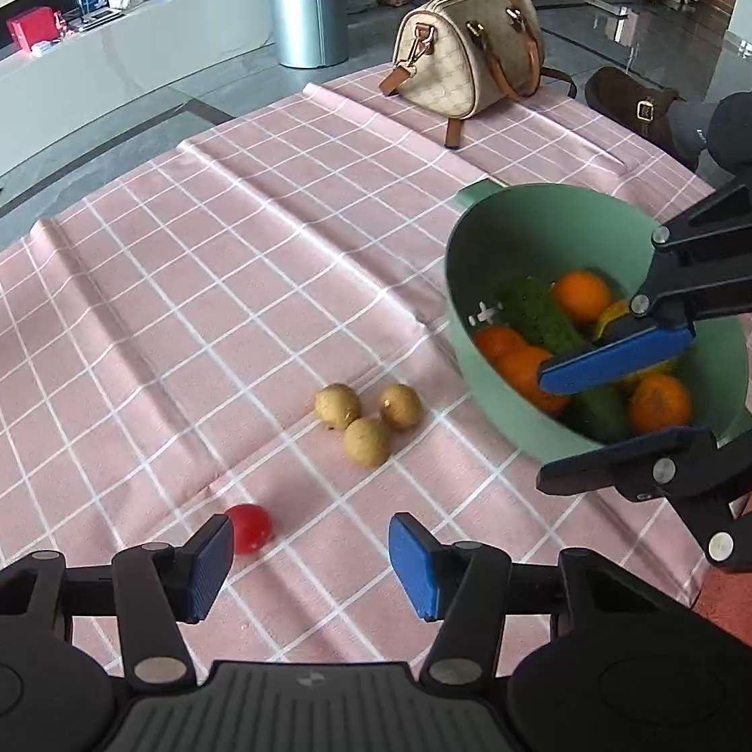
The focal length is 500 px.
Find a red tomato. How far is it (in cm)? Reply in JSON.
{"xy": [250, 526], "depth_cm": 24.9}
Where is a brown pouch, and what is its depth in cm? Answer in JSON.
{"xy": [636, 114], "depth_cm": 57.8}
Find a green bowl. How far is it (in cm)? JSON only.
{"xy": [468, 279], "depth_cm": 28.4}
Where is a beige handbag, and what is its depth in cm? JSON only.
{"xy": [468, 50], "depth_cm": 37.5}
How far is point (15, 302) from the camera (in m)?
0.370
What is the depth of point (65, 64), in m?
1.100
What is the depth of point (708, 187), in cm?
40.1
